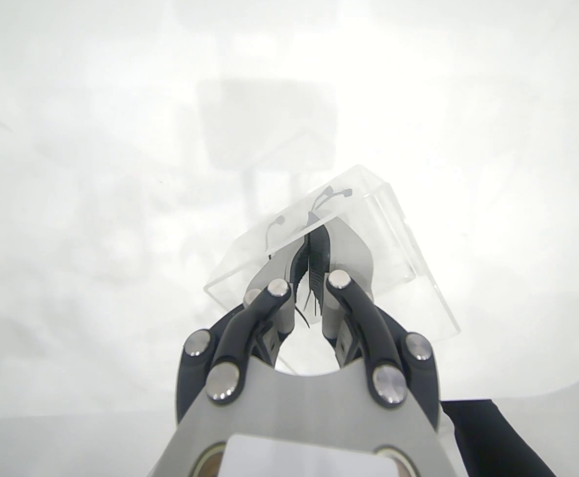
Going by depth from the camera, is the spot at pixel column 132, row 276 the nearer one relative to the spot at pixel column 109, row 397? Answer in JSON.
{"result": true}
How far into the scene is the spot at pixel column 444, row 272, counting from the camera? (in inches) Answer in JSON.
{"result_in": 5.7}
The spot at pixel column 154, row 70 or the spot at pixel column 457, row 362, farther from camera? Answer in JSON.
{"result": "spot at pixel column 457, row 362"}
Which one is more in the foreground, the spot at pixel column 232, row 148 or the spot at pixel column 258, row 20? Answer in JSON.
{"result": "spot at pixel column 258, row 20"}
